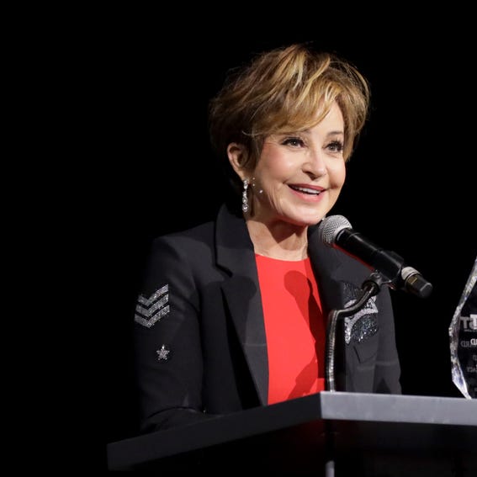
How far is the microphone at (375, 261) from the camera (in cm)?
770.0
